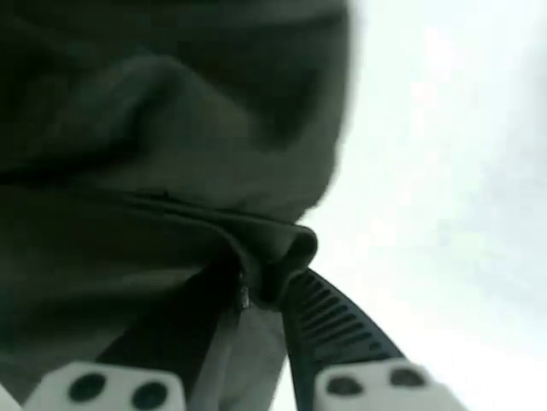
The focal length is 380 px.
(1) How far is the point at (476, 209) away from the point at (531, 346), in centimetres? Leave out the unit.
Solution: 6.3
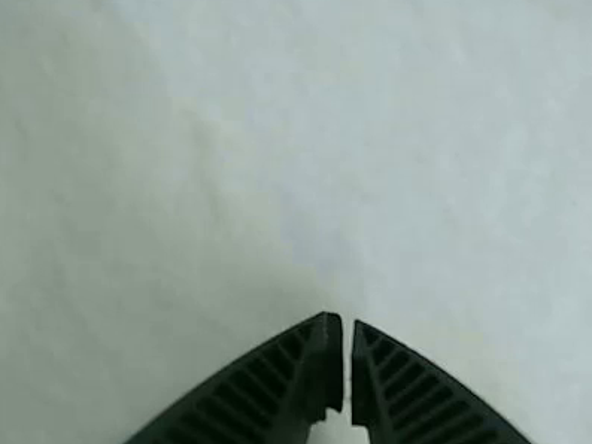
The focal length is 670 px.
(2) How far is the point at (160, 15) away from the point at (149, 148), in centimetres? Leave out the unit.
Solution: 3.0
